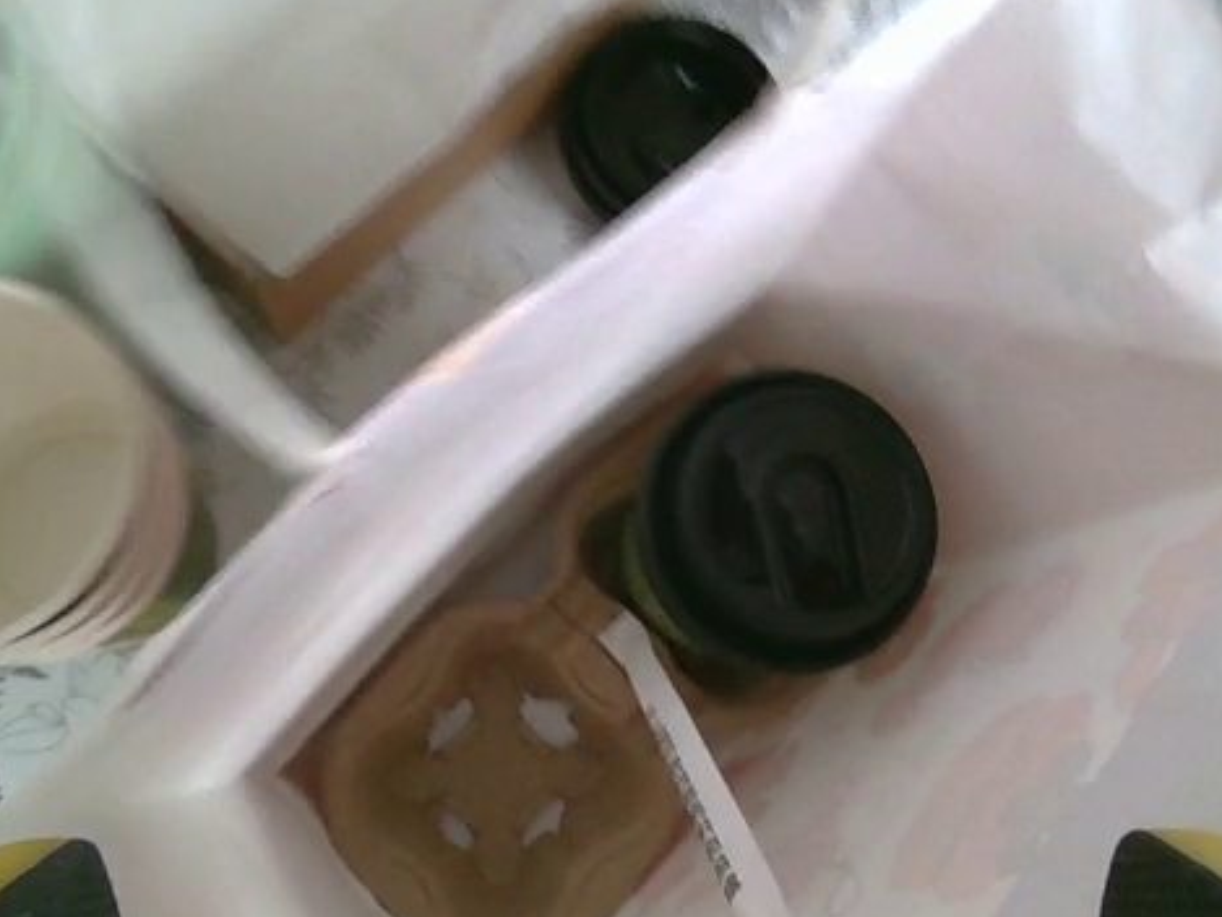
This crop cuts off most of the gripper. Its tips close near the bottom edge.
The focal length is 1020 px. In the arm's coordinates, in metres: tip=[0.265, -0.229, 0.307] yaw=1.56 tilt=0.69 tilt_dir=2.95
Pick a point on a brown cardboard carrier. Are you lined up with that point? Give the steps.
Brown cardboard carrier: pixel (501, 785)
Where the gripper would land, going straight down: (487, 778)
Error right in the picture ≈ 0.005 m
Error up in the picture ≈ -0.003 m
Picture right, in the arm's axes = (cos(yaw), sin(yaw)) = (cos(1.56), sin(1.56)) = (0.011, 1.000)
Picture up, in the arm's axes = (-sin(yaw), cos(yaw)) = (-1.000, 0.011)
Move = error right × picture right + error up × picture up = 0.005 × (0.011, 1.000) + (-0.003) × (-1.000, 0.011) = (0.003, 0.005) m
Target = tip + move = (0.265, -0.229) + (0.003, 0.005) = (0.268, -0.224) m
Length of the move = √(0.003² + 0.005²) = 0.006 m
Lined up (within 0.02 m)? 0.006 < 0.02, so yes
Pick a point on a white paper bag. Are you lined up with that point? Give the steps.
White paper bag: pixel (1205, 225)
Where the gripper would land, going straight down: (487, 778)
Error right in the picture ≈ 0.117 m
Error up in the picture ≈ 0.100 m
Picture right, in the arm's axes = (cos(yaw), sin(yaw)) = (cos(1.56), sin(1.56)) = (0.011, 1.000)
Picture up, in the arm's axes = (-sin(yaw), cos(yaw)) = (-1.000, 0.011)
Move = error right × picture right + error up × picture up = 0.117 × (0.011, 1.000) + 0.100 × (-1.000, 0.011) = (-0.099, 0.118) m
Target = tip + move = (0.265, -0.229) + (-0.099, 0.118) = (0.166, -0.111) m
Length of the move = √((-0.099)² + 0.118²) = 0.154 m
Lined up (within 0.02 m)? 0.154 ≥ 0.02, so no
